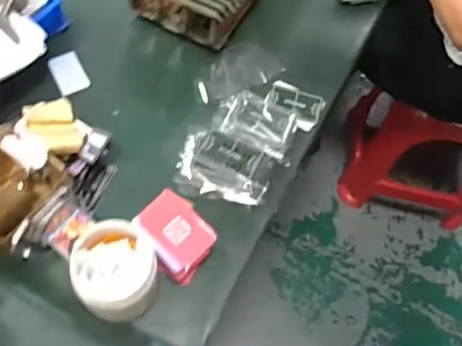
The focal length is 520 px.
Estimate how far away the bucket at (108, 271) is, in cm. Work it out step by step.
Edges: (113, 219), (113, 323)
Physical size ≈ 12.2 cm
Apparent size = 323 - 219 = 104 px
Depth = focal length × physical size / apparent size = 520 × 12.2 / 104 = 61.0 cm
